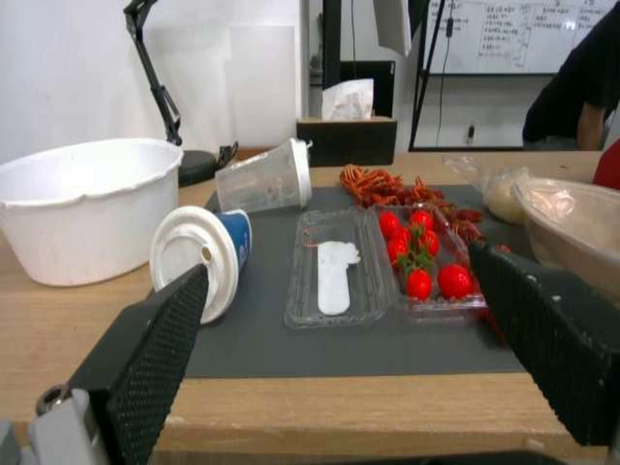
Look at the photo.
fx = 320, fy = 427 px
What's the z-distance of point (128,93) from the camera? approx. 80.7 centimetres
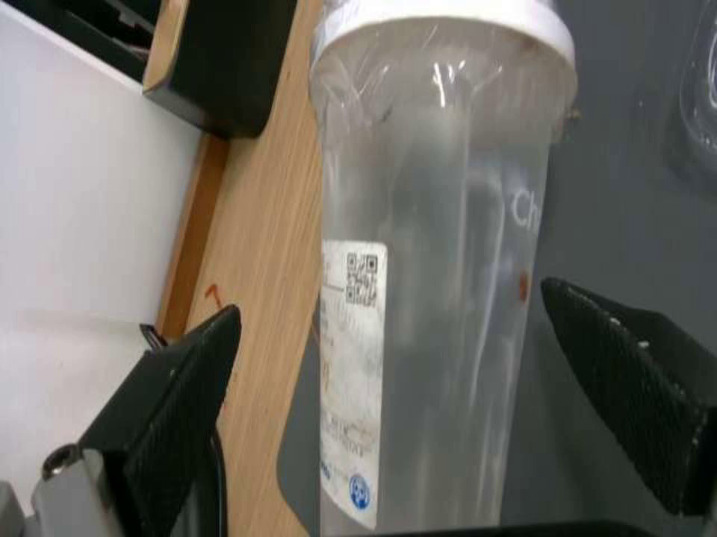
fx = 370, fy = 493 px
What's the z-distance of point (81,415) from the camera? approx. 35.2 centimetres
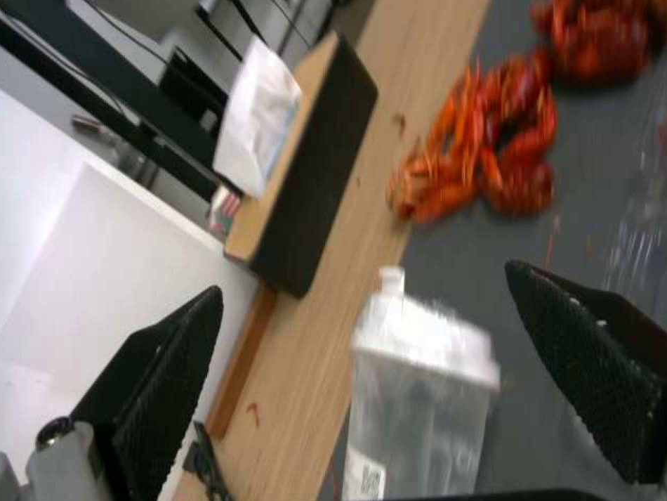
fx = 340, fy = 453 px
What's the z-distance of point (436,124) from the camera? approx. 31.2 centimetres
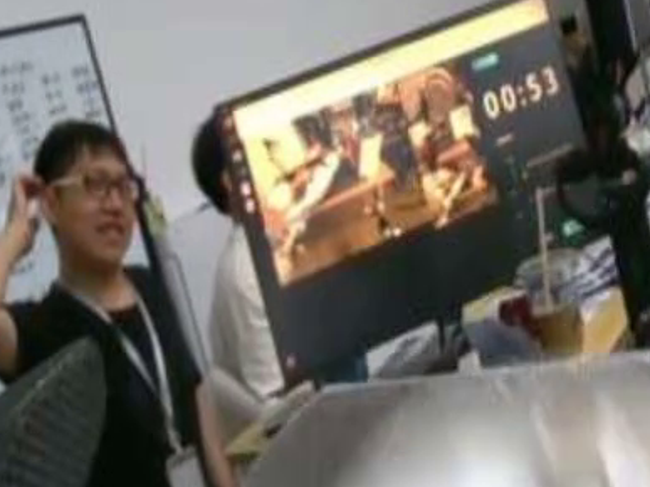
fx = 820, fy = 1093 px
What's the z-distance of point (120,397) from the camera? approx. 172.4 centimetres
